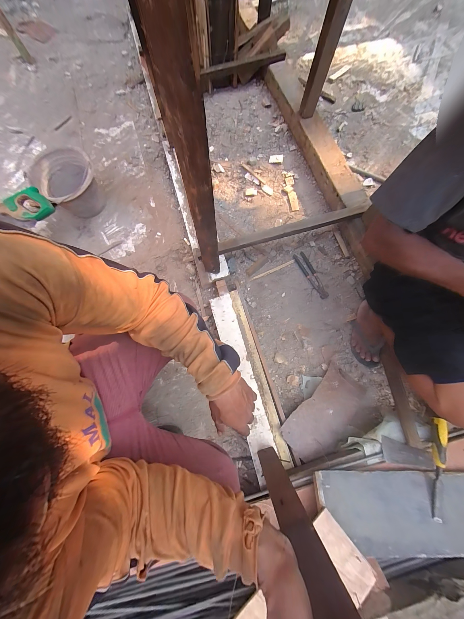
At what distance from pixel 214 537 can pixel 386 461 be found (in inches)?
22.44

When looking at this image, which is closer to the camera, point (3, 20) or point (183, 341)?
point (183, 341)

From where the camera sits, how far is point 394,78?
1.110m

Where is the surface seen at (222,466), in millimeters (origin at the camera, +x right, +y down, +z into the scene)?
(-18, 298, 370)

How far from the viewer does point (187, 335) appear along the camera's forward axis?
33.1cm

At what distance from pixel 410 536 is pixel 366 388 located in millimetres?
359

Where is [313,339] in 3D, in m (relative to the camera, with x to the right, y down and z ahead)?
(0.317, 0.116, 0.759)

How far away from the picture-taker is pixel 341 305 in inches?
31.17

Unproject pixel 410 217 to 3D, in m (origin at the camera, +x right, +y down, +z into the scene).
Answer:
(0.378, -0.195, 0.414)

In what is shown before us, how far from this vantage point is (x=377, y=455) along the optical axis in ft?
1.810

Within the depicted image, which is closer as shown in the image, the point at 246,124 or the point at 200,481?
the point at 200,481

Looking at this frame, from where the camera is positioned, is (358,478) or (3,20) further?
(3,20)

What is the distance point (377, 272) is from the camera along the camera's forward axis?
2.227ft

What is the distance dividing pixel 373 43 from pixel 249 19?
77.1cm

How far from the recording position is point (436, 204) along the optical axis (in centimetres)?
38.7

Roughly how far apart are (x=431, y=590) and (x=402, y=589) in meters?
0.059

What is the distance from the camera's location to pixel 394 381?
635 millimetres

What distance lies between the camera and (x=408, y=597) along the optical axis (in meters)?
0.434

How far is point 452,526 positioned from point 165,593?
0.720 meters

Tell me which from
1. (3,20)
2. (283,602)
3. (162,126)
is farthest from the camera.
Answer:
(3,20)

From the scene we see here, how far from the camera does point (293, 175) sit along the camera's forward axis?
939 millimetres

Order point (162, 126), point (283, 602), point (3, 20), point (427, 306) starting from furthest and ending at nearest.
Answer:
1. point (3, 20)
2. point (162, 126)
3. point (427, 306)
4. point (283, 602)

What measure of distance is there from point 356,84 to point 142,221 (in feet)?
4.612
